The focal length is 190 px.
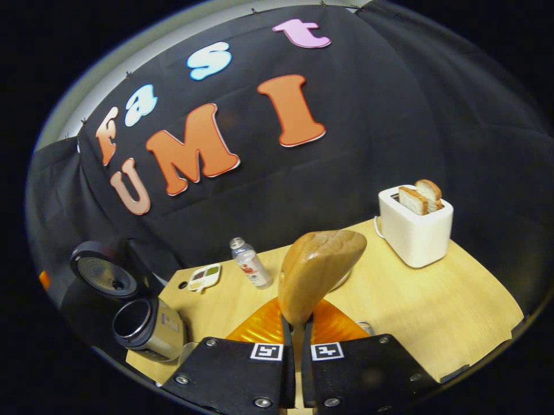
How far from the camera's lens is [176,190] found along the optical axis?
695 millimetres

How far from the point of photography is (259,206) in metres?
0.705

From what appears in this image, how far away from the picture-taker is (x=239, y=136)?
0.601m

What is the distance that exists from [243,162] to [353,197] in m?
0.434

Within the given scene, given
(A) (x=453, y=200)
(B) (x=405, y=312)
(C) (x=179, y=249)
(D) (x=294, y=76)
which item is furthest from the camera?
(C) (x=179, y=249)

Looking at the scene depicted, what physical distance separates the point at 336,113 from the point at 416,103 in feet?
1.167

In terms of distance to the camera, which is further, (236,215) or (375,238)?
(236,215)

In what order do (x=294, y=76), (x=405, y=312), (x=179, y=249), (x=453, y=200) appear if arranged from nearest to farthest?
(x=405, y=312), (x=294, y=76), (x=453, y=200), (x=179, y=249)

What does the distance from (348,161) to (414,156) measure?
0.287 meters

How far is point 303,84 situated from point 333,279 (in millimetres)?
682

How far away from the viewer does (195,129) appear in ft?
1.941

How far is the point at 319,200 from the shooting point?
0.677 m

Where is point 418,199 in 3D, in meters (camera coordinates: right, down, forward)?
(0.288, -0.020, 0.299)

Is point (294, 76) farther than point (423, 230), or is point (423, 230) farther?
point (294, 76)

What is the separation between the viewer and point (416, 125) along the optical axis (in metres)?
0.499

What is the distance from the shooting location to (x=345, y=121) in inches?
21.61

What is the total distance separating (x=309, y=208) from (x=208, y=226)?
1.432ft

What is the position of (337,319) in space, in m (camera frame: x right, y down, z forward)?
(0.035, 0.078, 0.089)

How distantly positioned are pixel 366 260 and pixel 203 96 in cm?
83.6

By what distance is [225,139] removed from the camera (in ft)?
1.993

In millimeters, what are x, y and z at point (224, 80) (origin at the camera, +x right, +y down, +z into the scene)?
(-208, -528, 513)

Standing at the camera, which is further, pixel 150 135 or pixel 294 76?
pixel 150 135

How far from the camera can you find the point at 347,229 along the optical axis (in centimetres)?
67.3
